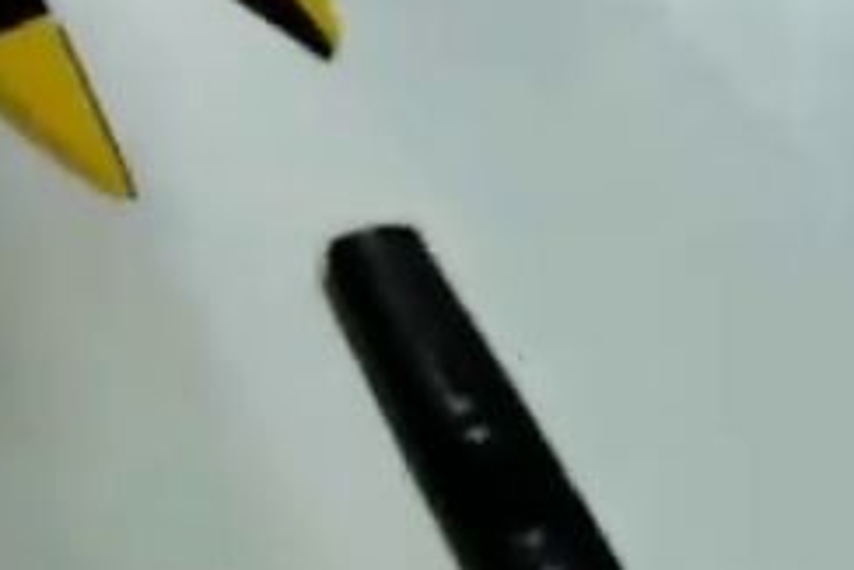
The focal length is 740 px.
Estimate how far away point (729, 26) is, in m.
0.495
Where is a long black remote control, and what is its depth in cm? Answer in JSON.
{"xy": [533, 557], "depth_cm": 20.1}
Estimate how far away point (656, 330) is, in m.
0.289
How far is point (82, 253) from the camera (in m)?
0.269
